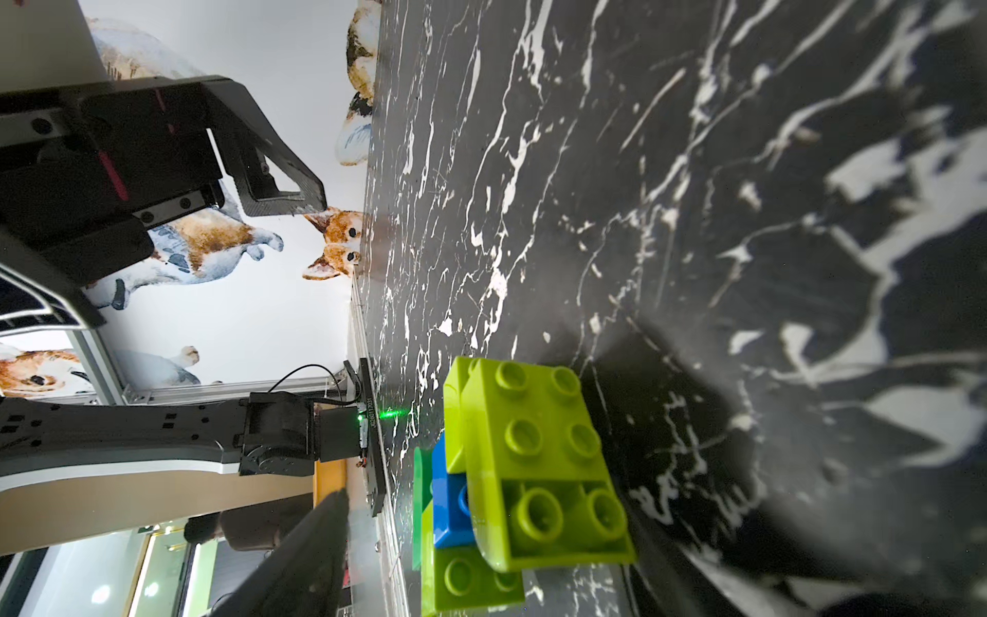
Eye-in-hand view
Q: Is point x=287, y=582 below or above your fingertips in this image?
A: Point x=287, y=582 appears below the fingertips in the image.
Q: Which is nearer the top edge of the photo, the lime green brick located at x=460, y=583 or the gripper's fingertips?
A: The gripper's fingertips are nearer the top of the photo than the lime green brick located at x=460, y=583.
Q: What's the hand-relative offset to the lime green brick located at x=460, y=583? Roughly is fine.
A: The move is 0 inches left, 1 inch down and 0 inches back.
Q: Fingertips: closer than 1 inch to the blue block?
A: yes
